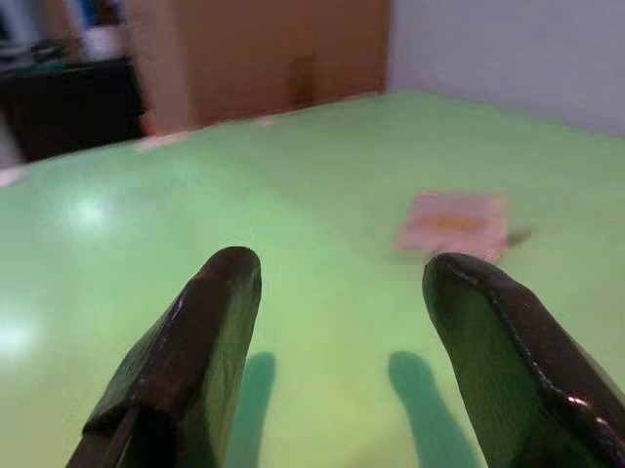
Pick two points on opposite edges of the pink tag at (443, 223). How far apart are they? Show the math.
Real size ≈ 5.9 cm
Endpoints: (407, 221), (506, 229)
Size in the image = √((506 - 407)² + (229 - 221)²) = 99 px
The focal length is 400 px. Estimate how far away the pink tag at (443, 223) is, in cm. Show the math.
Depth = focal length × real size / size in the image = 400 × 5.9 / 99 = 23.8 cm
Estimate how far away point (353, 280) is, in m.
0.204
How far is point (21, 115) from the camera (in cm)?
78.9
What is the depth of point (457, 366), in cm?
8.7
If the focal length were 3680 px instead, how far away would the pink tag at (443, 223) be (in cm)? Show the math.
Depth = focal length × real size / size in the image = 3680 × 5.9 / 99 = 219.3 cm
